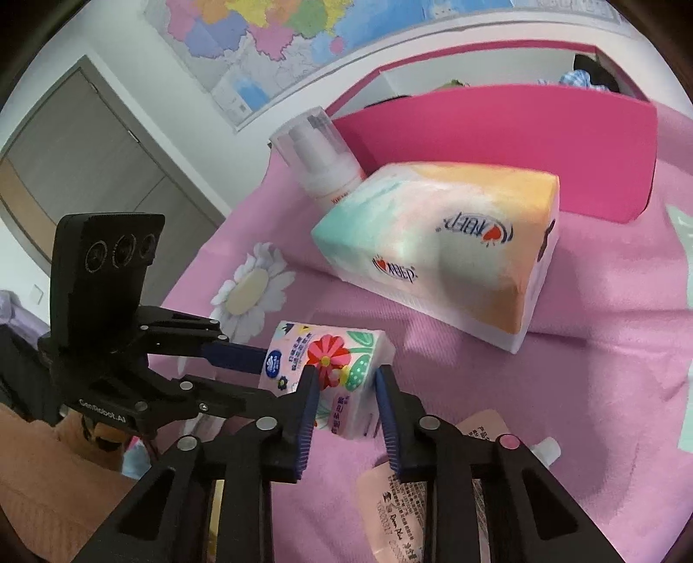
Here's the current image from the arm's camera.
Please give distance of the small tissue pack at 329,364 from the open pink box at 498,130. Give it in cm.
approx. 16.5 cm
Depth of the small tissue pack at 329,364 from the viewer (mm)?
approx. 124 mm
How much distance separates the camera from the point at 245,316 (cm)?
approx. 24.7 cm
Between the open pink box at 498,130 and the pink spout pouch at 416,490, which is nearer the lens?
the pink spout pouch
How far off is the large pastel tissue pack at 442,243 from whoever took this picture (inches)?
approx. 3.9 in
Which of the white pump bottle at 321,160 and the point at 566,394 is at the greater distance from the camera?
the white pump bottle at 321,160
